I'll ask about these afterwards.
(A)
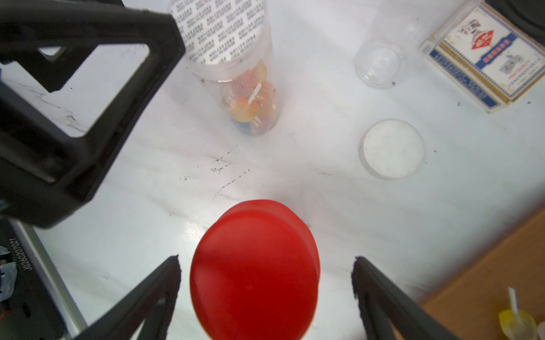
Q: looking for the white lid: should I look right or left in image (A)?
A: Right
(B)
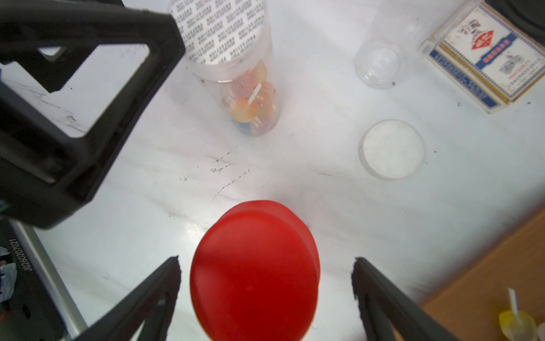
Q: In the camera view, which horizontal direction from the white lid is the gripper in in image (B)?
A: Left
